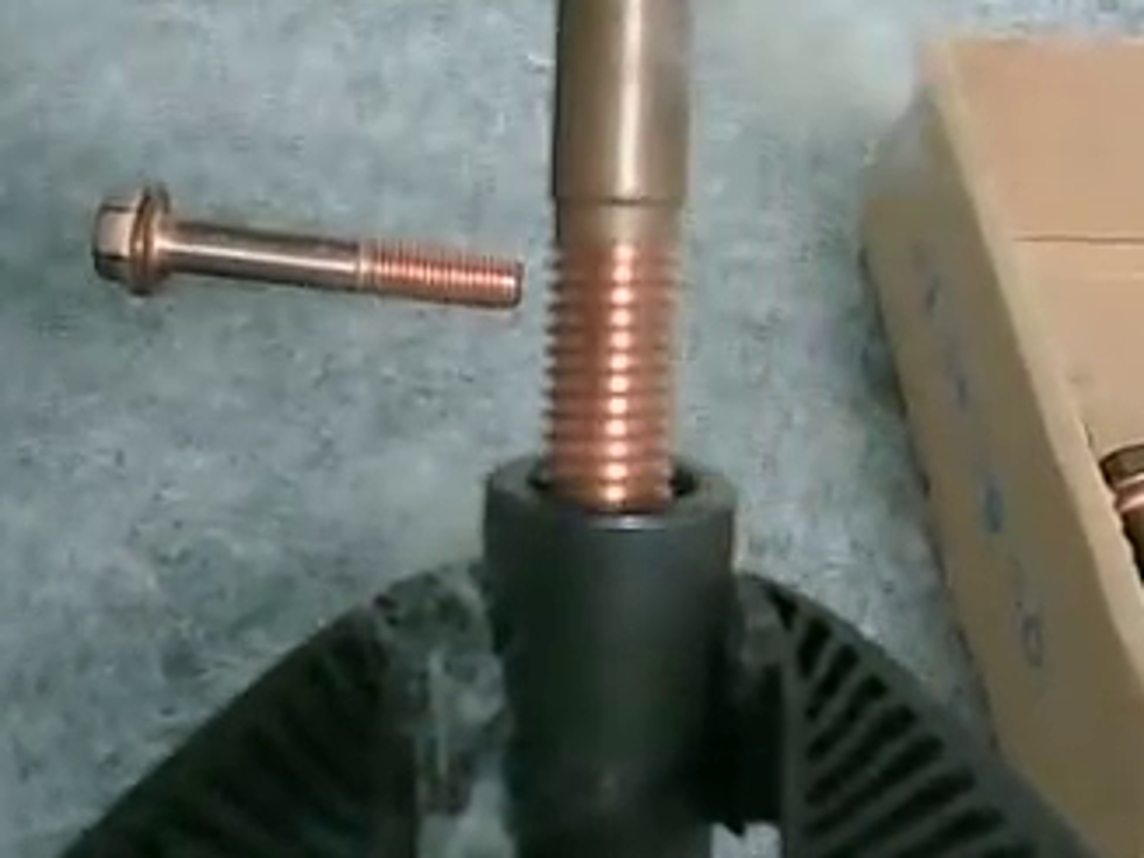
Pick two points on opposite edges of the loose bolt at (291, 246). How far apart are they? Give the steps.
Physical size ≈ 7.1 cm
Edges: (92, 237), (497, 256)
Apparent size = sqrt((497 - 92)^2 + (256 - 237)^2) = 405 px
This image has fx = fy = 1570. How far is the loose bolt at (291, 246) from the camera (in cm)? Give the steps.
Depth = focal length * physical size / apparent size = 1570 * 7.1 / 405 = 27.5 cm
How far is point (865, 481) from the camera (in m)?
0.273
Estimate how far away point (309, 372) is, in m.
0.276
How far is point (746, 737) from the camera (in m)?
0.114
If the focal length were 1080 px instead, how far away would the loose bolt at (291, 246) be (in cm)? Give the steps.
Depth = focal length * physical size / apparent size = 1080 * 7.1 / 405 = 18.9 cm
